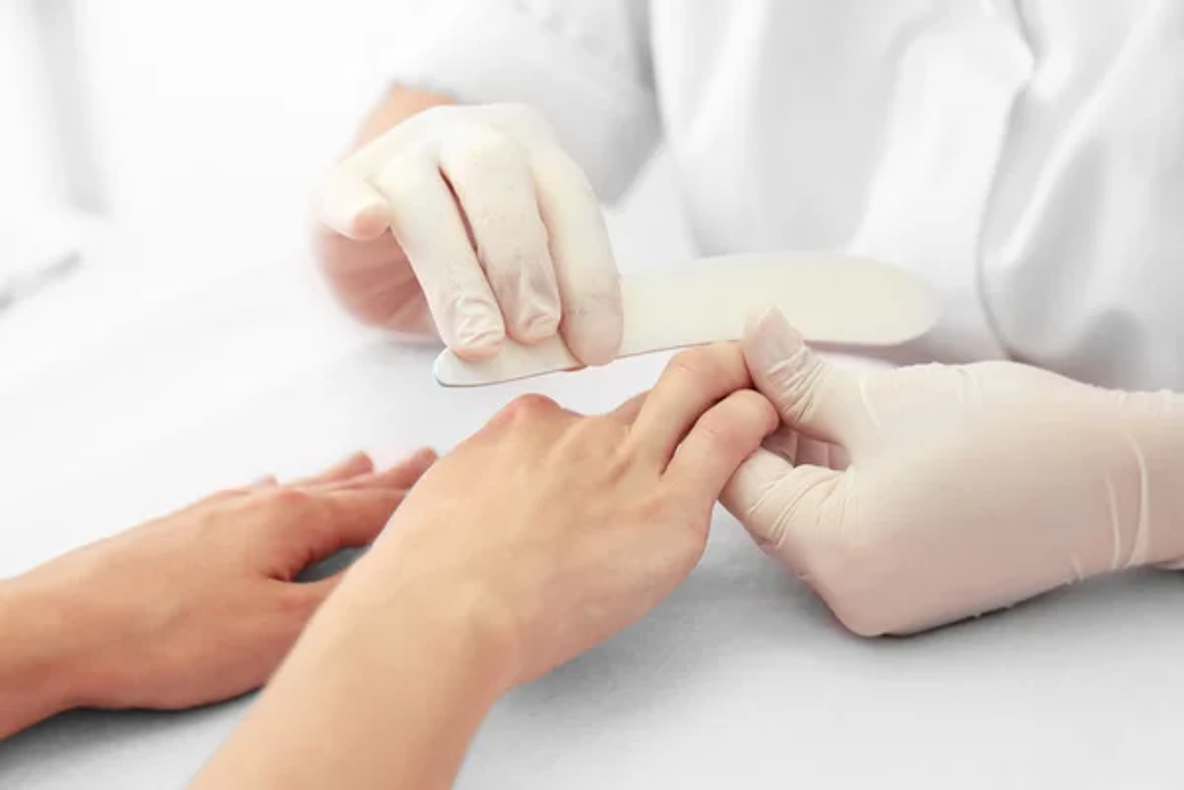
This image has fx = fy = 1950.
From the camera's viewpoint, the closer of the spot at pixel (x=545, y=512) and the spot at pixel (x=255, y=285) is the spot at pixel (x=545, y=512).
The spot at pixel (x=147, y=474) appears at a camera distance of 0.761 m.
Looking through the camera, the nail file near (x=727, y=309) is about 0.666 m away.
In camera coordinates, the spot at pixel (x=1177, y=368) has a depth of 0.663 m.
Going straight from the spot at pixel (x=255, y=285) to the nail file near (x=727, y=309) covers 0.323 m.
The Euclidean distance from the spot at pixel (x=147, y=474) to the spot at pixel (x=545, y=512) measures 0.222 m.
